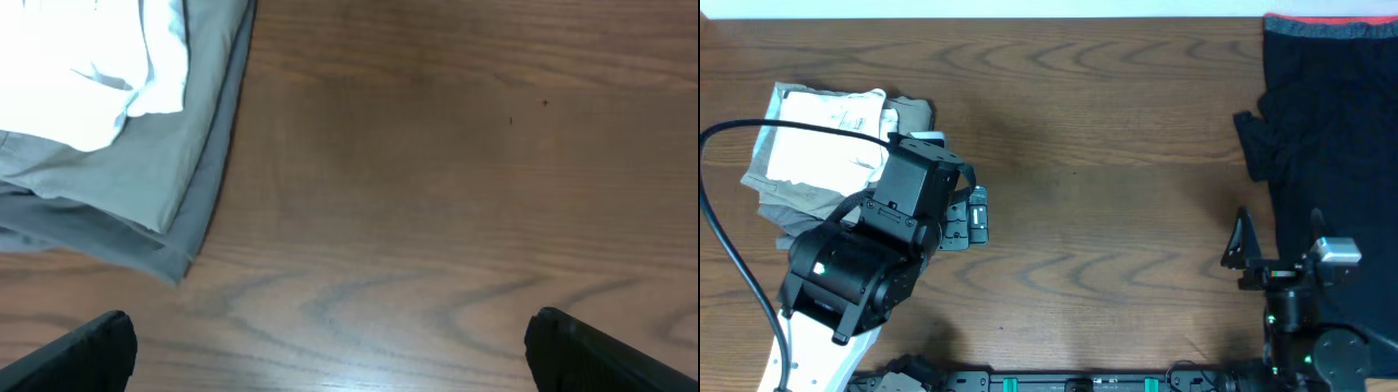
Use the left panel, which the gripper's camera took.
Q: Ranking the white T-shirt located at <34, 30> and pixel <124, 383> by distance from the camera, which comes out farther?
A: The white T-shirt located at <34, 30>.
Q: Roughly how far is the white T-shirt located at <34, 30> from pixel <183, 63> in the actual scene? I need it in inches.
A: About 4.2 inches.
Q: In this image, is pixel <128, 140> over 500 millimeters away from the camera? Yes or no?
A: No.
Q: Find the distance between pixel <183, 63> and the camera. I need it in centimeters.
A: About 34.7 centimeters.
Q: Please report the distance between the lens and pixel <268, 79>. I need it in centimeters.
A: About 40.5 centimeters.
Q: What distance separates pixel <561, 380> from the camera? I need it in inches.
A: About 3.4 inches.
